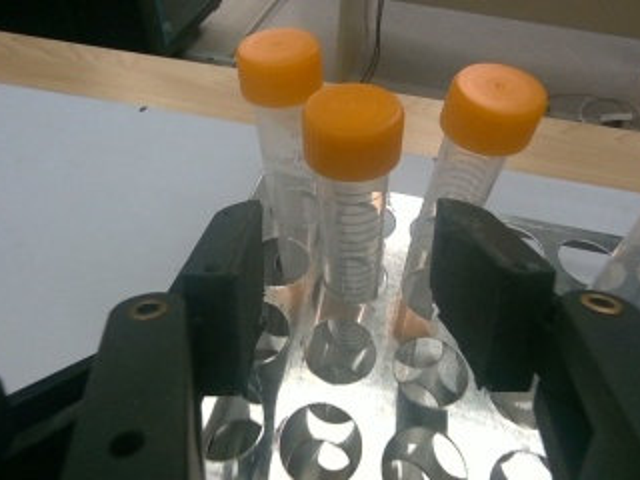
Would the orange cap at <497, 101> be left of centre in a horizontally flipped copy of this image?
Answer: yes
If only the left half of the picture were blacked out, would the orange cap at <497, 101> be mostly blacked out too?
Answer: no
